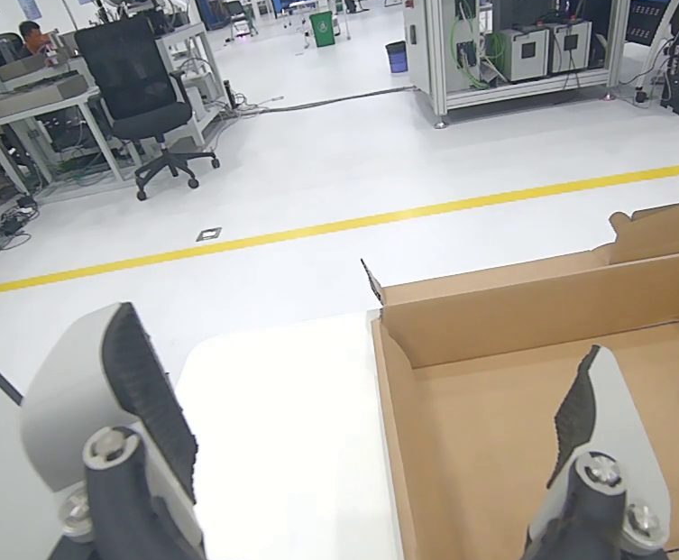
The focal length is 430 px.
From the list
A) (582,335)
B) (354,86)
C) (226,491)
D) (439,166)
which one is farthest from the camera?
(354,86)

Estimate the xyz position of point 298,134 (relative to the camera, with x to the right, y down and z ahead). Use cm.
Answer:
(-31.5, -110.8, 343.4)

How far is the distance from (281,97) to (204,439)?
4.325 metres

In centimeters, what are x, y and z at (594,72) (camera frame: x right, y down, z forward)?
(172.7, -141.0, 291.5)

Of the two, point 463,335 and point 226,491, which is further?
point 463,335

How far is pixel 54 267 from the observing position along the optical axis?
2.467 m

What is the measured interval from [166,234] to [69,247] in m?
0.656

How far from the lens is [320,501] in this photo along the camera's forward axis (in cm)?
31.5

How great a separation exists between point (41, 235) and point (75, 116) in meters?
1.297

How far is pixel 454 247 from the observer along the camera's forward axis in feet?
6.005

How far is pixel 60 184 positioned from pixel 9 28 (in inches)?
75.70

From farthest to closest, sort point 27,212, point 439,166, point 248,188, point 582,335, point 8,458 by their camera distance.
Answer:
point 27,212, point 248,188, point 439,166, point 8,458, point 582,335

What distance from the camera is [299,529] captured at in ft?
0.985

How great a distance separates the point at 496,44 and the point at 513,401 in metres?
3.242

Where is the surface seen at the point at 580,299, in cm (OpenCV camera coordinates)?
(21.6, 1.7, 37.4)

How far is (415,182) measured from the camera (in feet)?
7.864

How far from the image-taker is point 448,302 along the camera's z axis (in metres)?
0.382

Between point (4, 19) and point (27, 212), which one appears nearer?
point (27, 212)

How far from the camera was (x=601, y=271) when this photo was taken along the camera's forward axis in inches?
14.43

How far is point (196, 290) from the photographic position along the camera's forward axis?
1.965m

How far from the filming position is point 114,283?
2168 mm

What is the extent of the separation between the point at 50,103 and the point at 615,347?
147.62 inches
